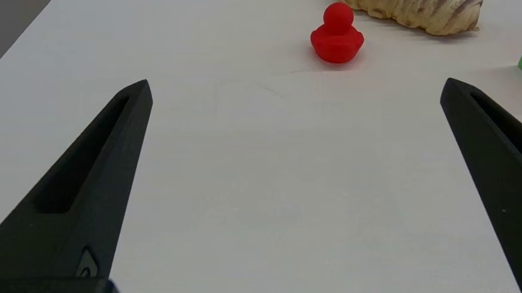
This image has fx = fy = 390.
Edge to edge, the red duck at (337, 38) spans 3.8 cm.
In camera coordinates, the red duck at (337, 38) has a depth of 33.0 cm.
